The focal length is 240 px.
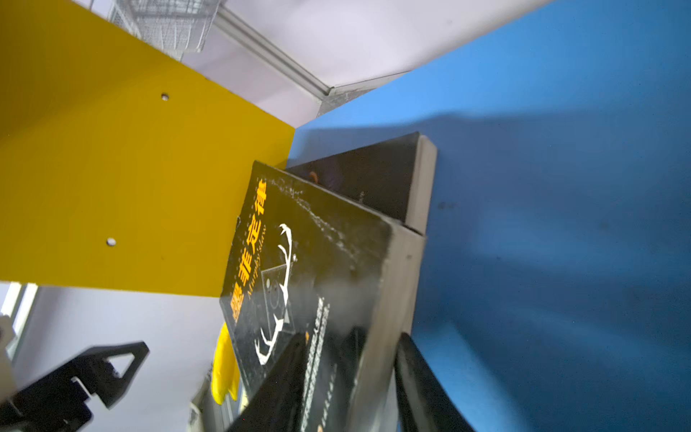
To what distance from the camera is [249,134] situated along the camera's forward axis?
27.3 cm

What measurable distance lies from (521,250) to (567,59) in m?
0.074

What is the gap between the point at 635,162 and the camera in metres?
0.076

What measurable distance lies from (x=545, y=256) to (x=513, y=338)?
0.099ft

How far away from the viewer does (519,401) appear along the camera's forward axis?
0.271 feet

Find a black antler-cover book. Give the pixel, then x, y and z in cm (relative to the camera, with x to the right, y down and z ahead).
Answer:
[299,262], at (-2.5, 2.6, 12.2)

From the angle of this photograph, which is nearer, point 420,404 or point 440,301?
point 420,404

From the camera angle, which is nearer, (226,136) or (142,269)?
(142,269)

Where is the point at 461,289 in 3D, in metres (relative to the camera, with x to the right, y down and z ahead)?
(0.050, 0.034, 0.106)

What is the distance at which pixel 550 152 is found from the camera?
0.306 ft

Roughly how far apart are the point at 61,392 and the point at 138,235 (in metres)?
0.196

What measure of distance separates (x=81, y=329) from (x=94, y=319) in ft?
0.084

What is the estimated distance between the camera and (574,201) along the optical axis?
0.085 metres

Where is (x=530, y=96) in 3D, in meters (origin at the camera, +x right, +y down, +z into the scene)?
(0.078, -0.045, 0.103)

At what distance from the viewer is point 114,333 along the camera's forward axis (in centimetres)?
54.4

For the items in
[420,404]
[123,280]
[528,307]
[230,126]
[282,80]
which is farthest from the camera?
[282,80]

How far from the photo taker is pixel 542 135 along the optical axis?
97mm

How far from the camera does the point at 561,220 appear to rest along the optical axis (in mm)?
86
